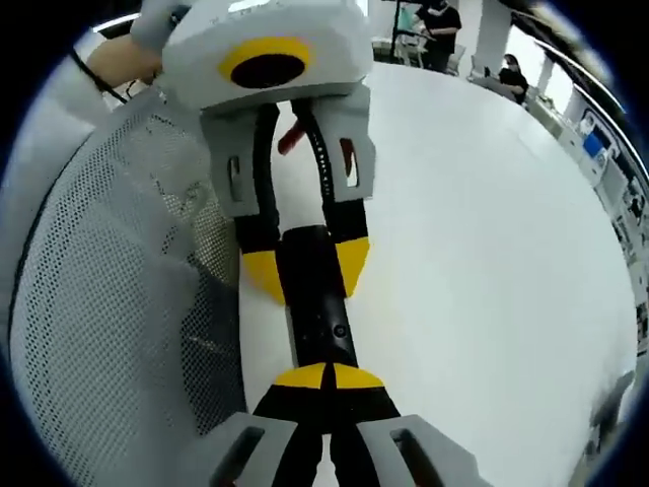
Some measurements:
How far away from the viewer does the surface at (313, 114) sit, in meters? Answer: 0.089
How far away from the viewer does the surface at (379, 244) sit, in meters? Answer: 0.174
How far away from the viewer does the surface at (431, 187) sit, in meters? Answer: 0.201
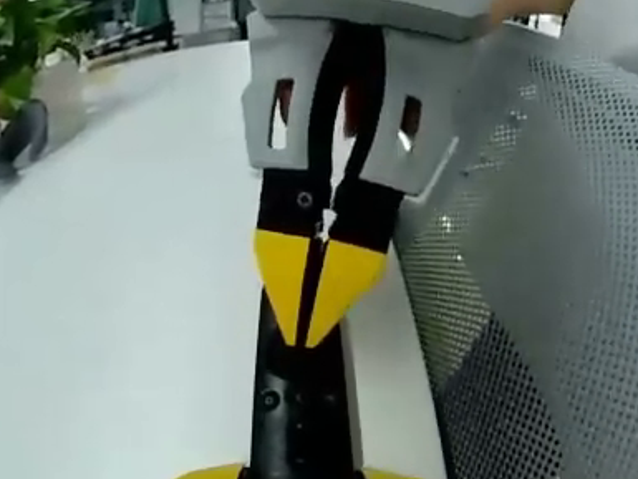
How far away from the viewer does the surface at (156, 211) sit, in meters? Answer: 0.250
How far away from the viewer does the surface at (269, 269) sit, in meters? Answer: 0.122
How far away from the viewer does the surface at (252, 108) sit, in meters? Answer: 0.115
